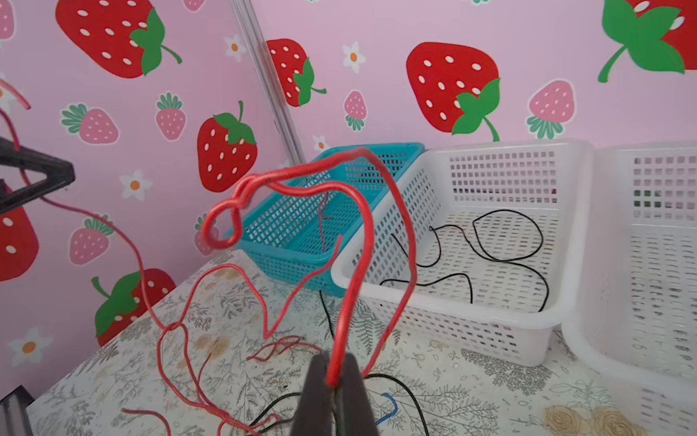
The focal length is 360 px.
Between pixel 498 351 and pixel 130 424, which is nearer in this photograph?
pixel 498 351

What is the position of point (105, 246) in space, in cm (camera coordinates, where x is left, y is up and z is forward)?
(48.5, -5.1, 70.0)

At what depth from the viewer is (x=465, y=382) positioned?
0.412 m

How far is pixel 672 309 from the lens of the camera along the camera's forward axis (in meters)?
0.401

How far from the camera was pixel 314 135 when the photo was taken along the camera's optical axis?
95.1 centimetres

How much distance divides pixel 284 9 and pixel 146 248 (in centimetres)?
59.3

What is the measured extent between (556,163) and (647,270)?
174mm

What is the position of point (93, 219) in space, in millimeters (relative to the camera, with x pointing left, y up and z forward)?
(497, -2, 676)

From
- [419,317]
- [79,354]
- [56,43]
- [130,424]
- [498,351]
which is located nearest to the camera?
[498,351]

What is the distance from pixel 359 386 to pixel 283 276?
56.9 centimetres

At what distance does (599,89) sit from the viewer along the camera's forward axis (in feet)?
1.705

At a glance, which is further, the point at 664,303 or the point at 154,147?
the point at 154,147

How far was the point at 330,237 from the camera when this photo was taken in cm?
72.2

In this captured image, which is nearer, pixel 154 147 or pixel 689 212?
pixel 689 212

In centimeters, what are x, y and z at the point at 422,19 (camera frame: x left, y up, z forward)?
(-13.5, 34.0, 61.7)

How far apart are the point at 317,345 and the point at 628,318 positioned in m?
0.367

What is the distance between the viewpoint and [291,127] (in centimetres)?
97.9

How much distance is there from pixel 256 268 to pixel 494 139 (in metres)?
0.516

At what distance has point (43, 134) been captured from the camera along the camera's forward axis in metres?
0.597

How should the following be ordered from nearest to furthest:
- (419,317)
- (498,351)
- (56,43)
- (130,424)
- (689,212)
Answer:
(498,351), (419,317), (689,212), (130,424), (56,43)

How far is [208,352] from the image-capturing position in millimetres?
571

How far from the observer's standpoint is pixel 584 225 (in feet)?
1.240

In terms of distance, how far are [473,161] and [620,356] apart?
0.330 metres
